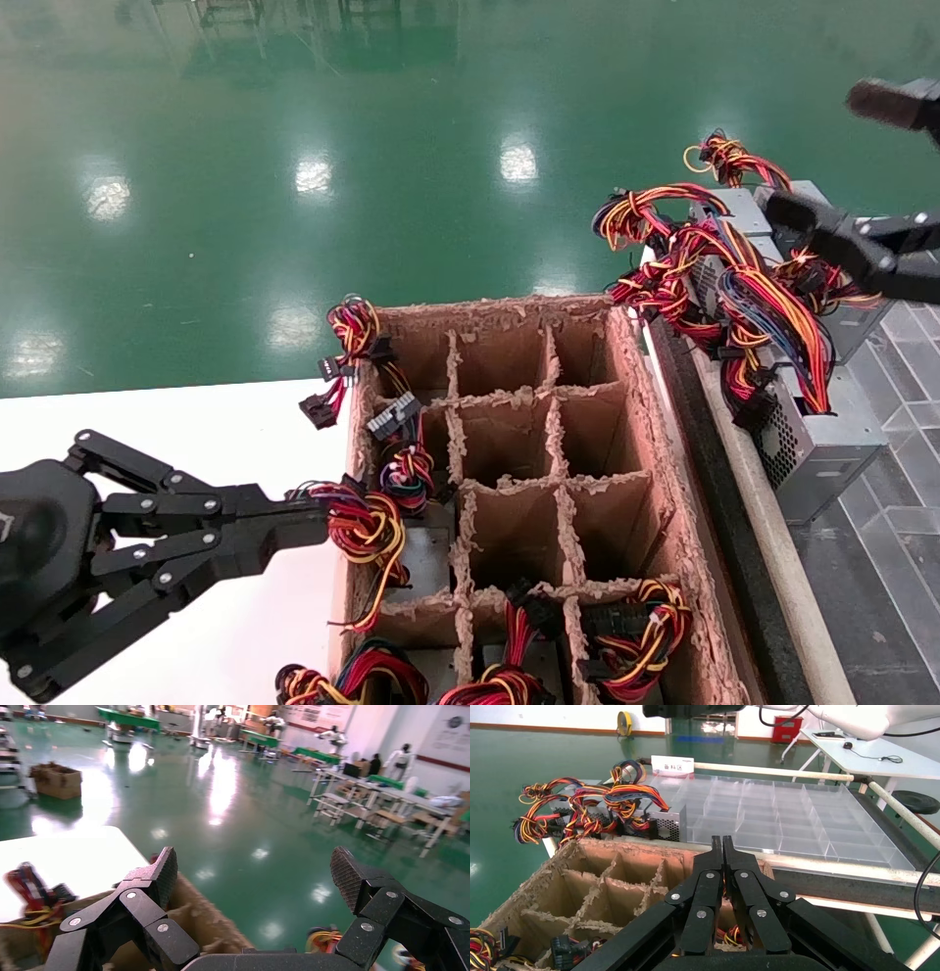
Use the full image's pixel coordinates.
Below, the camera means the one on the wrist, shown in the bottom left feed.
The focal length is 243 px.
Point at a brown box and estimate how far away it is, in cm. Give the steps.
Position in the image: (56, 780)
Edge pixels: (51, 796), (60, 765)
Apparent size = sqrt((60 - 51)**2 + (796 - 765)**2) = 32 px
True size ~ 37.3 cm
Depth = focal length * true size / apparent size = 243 * 37.3 / 32 = 283.2 cm
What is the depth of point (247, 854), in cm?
268.0
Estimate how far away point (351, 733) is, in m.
6.921
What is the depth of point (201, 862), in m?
2.361
